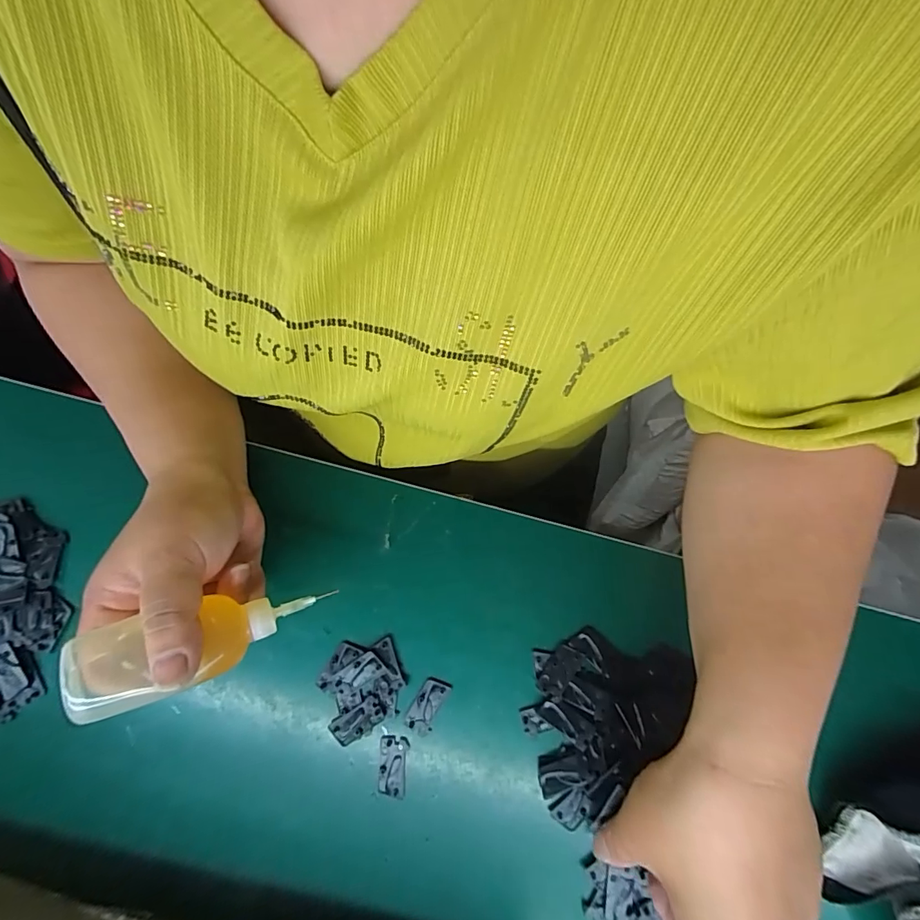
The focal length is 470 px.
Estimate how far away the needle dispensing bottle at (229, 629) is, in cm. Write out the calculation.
Edges: (59, 686), (337, 594)
True span: about 14.7 cm
Span in pixels = sqrt((337 - 59)^2 + (686 - 594)^2) = 293 px
Depth = focal length * true span / span in pixels = 470 * 14.7 / 293 = 23.6 cm
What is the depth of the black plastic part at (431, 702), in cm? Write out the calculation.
Edges: (440, 679), (412, 731)
True span: about 3.8 cm
Span in pixels = sqrt((440 - 412)^2 + (731 - 679)^2) = 59 px
Depth = focal length * true span / span in pixels = 470 * 3.8 / 59 = 30.3 cm
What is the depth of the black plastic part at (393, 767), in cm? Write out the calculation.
Edges: (395, 735), (391, 797)
True span: about 4.0 cm
Span in pixels = sqrt((395 - 391)^2 + (797 - 735)^2) = 62 px
Depth = focal length * true span / span in pixels = 470 * 4.0 / 62 = 30.3 cm
